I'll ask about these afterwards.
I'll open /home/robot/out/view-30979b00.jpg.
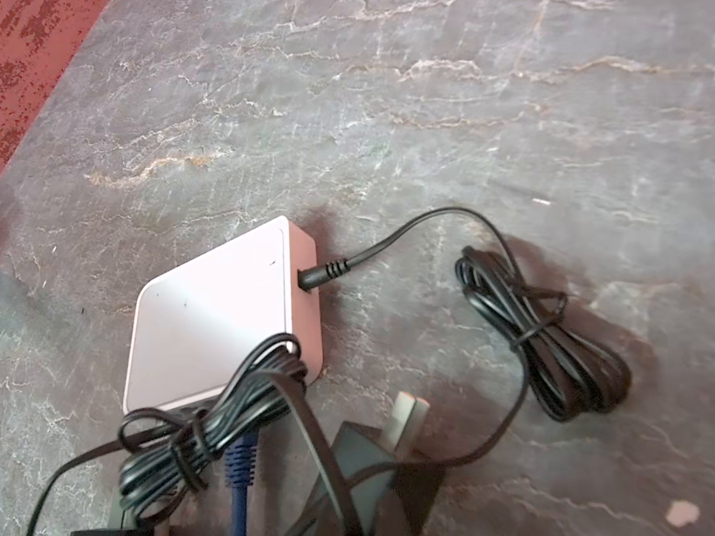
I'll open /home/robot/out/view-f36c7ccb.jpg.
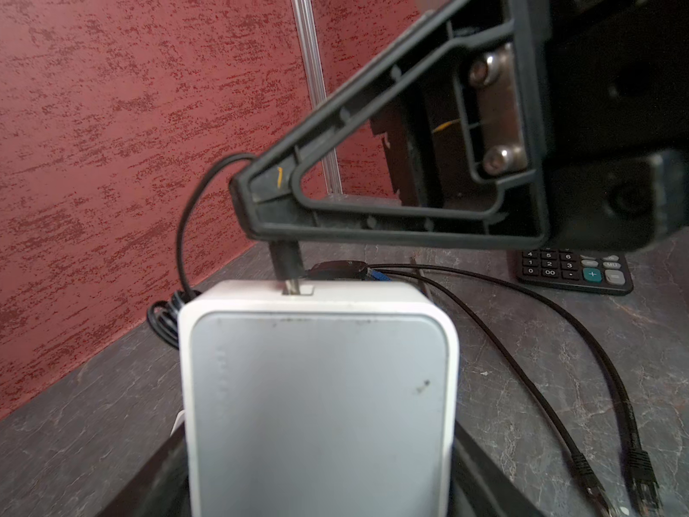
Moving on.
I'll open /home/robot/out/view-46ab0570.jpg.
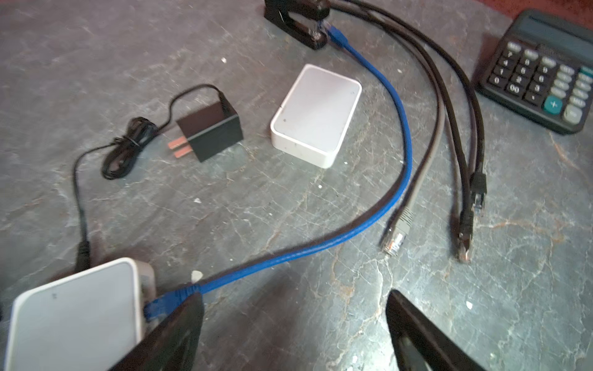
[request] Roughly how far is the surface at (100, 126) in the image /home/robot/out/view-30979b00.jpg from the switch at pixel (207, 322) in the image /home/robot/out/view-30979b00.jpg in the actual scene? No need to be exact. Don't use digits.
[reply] Thirty centimetres
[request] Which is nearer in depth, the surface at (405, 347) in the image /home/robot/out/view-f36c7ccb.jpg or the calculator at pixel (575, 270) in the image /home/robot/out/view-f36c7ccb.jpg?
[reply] The surface at (405, 347) in the image /home/robot/out/view-f36c7ccb.jpg
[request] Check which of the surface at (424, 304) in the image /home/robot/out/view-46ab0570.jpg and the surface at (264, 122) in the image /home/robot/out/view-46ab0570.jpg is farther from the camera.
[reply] The surface at (264, 122) in the image /home/robot/out/view-46ab0570.jpg
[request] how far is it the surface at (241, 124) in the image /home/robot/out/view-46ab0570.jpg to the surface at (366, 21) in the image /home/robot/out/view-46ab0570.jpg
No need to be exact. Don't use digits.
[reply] Twenty-seven centimetres
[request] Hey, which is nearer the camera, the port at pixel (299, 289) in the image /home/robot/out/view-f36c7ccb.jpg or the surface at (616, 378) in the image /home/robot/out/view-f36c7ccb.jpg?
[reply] The port at pixel (299, 289) in the image /home/robot/out/view-f36c7ccb.jpg
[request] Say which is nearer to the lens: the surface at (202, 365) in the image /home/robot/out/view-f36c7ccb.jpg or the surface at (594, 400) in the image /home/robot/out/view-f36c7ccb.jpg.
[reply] The surface at (202, 365) in the image /home/robot/out/view-f36c7ccb.jpg
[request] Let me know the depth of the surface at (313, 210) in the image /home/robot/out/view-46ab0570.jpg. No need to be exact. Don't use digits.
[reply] Nineteen centimetres
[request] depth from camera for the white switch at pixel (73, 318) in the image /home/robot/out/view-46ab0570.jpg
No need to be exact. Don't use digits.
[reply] Thirteen centimetres
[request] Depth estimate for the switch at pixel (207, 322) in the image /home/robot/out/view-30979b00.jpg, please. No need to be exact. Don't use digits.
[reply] Twenty-one centimetres
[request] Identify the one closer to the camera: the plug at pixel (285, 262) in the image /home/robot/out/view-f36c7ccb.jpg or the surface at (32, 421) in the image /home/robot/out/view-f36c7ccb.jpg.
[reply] The plug at pixel (285, 262) in the image /home/robot/out/view-f36c7ccb.jpg
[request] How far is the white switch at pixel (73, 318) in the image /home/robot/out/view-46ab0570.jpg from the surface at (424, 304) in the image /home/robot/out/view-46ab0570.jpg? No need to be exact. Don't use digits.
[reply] Twenty-four centimetres
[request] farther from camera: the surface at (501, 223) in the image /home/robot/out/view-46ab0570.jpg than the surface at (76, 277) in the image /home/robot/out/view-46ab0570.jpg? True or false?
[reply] True
